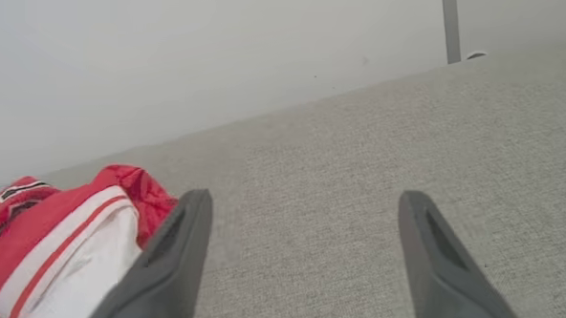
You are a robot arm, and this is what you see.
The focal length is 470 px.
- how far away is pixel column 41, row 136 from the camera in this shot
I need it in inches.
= 23.8
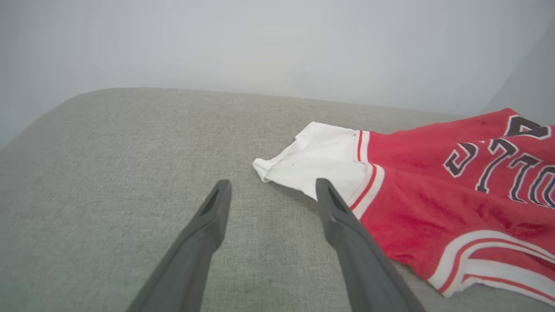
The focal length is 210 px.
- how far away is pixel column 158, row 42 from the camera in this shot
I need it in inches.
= 18.3
